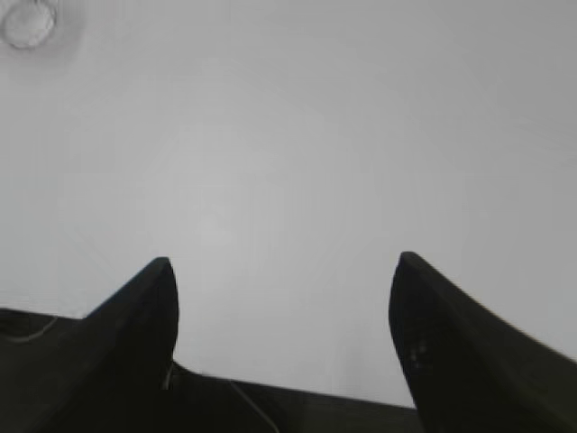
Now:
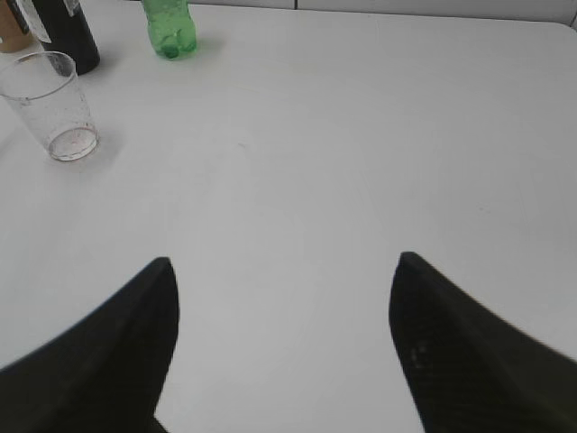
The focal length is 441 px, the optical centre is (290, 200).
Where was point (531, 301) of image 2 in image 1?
[542, 207]
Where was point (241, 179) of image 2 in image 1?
[223, 59]
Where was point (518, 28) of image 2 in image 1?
out of view
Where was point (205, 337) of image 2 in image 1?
[197, 250]
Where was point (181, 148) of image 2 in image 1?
[148, 14]
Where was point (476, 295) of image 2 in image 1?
[483, 200]
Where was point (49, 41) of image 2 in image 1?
out of view
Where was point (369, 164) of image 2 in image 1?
[377, 33]
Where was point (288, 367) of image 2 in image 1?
[283, 280]
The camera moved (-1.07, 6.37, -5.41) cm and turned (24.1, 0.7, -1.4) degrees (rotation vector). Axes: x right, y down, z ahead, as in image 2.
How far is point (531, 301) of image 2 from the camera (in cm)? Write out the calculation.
Same point in image 1: (542, 207)
Lens distortion: small
Without the rotation = (542, 207) rotated by (-24.1, -0.7, 1.4) degrees = (558, 412)
Parallax in y = 412 - 301 = 111 px
Pixels from centre = 412 - 200 = 212 px
Depth = (focal length · move down - pixels from centre · move ahead) / parallax = (441 · 6.37 - 212 · (-5.41)) / 111 = (2809.17 - (-1146.92)) / 111 = 3956.09 / 111 = 35.6 cm
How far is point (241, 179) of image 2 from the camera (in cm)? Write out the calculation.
Same point in image 1: (223, 59)
Lens distortion: small
Without the rotation = (223, 59) rotated by (-24.1, -0.7, 1.4) degrees = (221, 248)
Parallax in y = 248 - 179 = 69 px
Pixels from centre = 248 - 200 = 48 px
Depth = (focal length · move down - pixels from centre · move ahead) / parallax = (441 · 6.37 - 48 · (-5.41)) / 69 = (2809.17 - (-259.68)) / 69 = 3068.85 / 69 = 44.5 cm
